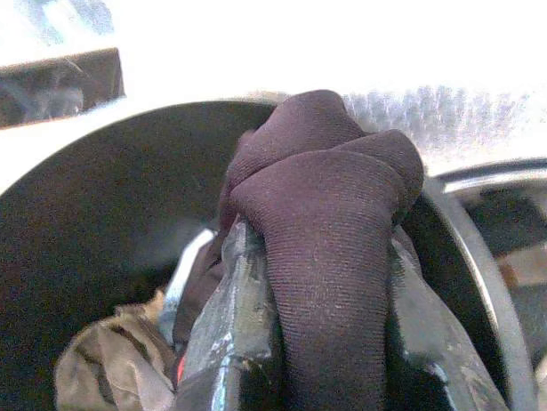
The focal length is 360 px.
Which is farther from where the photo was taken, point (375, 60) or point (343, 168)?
point (375, 60)

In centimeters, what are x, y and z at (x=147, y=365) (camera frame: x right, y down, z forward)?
(-9.8, 12.5, 27.8)

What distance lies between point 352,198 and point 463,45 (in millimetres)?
148

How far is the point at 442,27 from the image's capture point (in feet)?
0.542

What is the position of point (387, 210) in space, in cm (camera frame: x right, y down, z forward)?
(2.2, 0.1, 6.9)

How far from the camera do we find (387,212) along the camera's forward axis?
0.069 m

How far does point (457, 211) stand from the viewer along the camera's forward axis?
0.488 feet

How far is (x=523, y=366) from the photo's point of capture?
125 mm

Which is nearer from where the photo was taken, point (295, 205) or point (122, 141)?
point (295, 205)

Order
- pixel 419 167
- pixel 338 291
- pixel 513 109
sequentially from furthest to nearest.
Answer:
pixel 513 109, pixel 419 167, pixel 338 291

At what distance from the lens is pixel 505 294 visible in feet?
0.457

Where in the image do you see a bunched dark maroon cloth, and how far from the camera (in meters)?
(331,190), 0.067 meters

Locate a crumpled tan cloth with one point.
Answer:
(107, 377)

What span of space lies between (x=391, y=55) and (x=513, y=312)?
0.127 metres

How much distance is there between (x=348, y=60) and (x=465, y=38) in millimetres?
55

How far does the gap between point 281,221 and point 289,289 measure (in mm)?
13

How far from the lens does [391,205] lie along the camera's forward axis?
70mm

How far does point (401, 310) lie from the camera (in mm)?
60

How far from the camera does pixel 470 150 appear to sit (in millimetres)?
218
